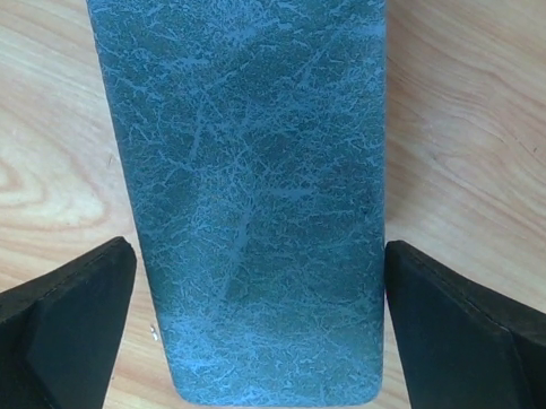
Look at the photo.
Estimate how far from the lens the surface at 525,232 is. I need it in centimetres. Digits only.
16.2
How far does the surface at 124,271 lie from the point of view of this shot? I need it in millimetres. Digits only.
140
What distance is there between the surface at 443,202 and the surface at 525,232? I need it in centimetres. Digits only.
2.9
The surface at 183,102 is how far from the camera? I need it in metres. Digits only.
0.113
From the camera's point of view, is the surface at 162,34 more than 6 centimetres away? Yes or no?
Yes.
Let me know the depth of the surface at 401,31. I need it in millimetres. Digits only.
136
